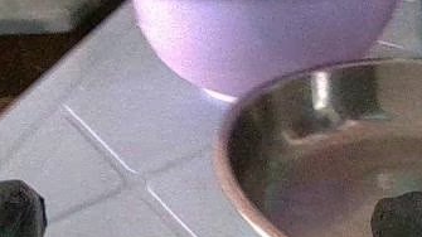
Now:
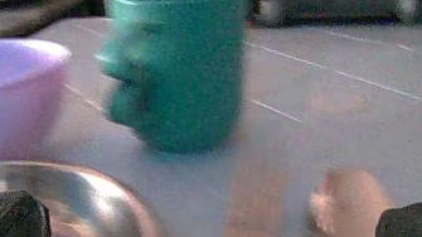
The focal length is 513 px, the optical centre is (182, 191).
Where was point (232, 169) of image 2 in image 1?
out of view
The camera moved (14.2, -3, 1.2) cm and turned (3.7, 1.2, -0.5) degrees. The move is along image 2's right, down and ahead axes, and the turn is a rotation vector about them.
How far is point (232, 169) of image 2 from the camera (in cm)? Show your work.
Match in image 1: out of view, so can't triangulate
Estimated depth ≈ 28.9 cm
